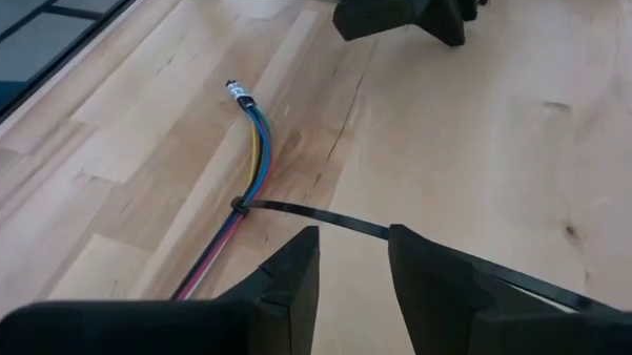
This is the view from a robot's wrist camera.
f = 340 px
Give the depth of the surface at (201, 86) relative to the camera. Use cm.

about 27.2 centimetres

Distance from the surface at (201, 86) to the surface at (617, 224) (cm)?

about 28.6 centimetres

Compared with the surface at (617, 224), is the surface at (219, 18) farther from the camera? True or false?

true

